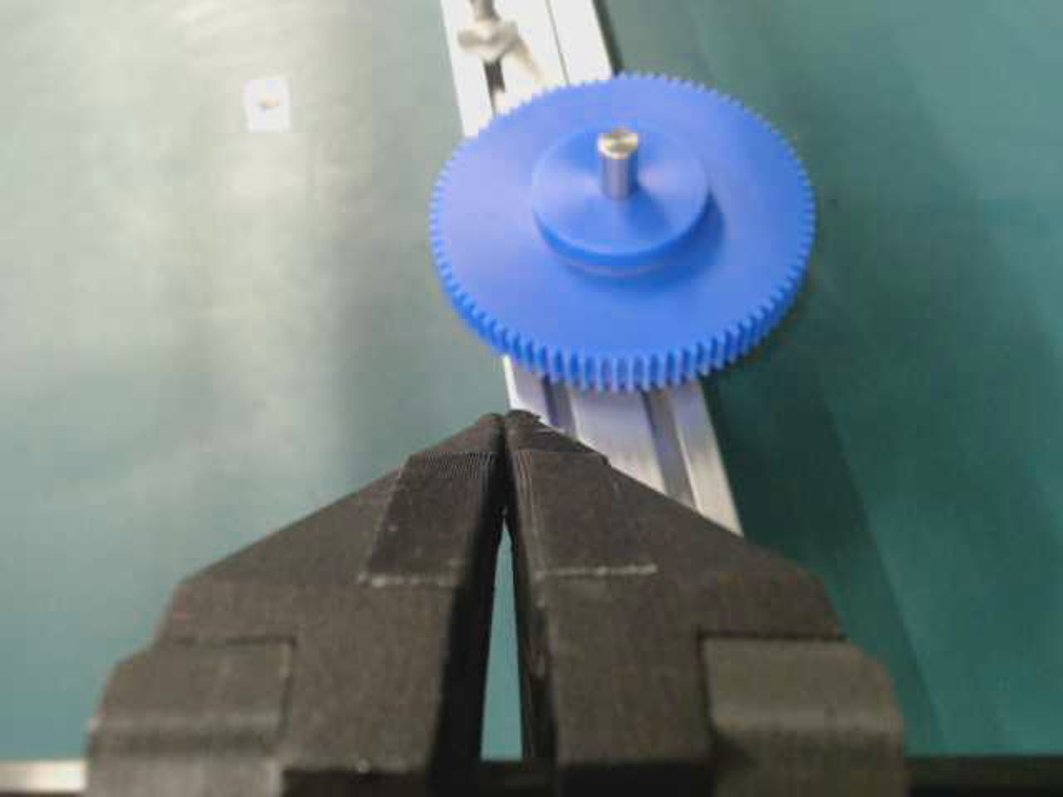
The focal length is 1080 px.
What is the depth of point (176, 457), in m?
0.368
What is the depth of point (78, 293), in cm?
41.0
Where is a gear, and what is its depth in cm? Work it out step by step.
Location: (610, 289)
Endpoints: (438, 273), (810, 195)
Apparent size = √((810 − 438)² + (273 − 195)²) = 380 px
Actual size ≈ 11.7 cm
Distance = focal length × actual size / apparent size = 1080 × 11.7 / 380 = 33.3 cm
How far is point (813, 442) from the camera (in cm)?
34.8
